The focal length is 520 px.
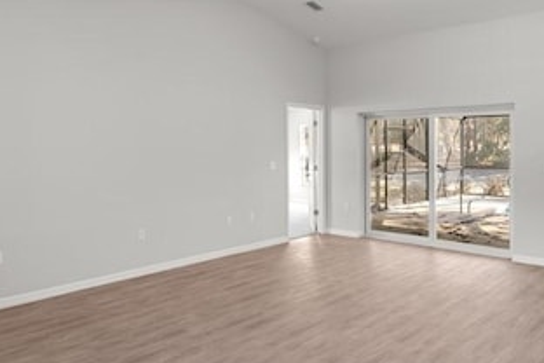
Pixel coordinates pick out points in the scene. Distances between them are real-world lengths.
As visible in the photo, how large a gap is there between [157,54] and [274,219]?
276cm

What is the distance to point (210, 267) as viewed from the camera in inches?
239

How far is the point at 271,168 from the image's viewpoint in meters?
7.16

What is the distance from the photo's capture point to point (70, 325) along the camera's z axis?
14.1 ft

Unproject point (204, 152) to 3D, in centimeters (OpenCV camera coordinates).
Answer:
(-79, -36, 633)

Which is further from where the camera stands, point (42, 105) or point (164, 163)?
point (164, 163)

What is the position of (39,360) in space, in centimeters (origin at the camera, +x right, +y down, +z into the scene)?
(-154, 118, 366)

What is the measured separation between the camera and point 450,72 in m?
6.43

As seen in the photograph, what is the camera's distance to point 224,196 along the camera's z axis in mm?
6569

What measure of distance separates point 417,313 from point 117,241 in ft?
10.2

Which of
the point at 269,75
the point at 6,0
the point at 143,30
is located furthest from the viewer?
the point at 269,75

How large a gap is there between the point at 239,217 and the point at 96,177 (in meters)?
2.02

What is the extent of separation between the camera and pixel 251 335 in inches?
156

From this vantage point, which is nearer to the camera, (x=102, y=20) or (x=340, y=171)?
(x=102, y=20)

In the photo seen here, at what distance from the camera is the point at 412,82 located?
686cm

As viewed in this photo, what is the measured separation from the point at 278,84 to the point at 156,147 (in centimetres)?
216

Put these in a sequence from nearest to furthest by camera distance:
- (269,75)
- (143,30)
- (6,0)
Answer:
(6,0) → (143,30) → (269,75)

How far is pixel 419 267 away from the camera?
581cm

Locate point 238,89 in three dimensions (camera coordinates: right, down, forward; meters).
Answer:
(-0.42, -1.18, 6.67)

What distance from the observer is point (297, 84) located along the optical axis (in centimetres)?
752

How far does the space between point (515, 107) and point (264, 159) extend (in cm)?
322

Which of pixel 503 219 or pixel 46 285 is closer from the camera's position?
pixel 46 285

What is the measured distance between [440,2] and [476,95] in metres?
1.26
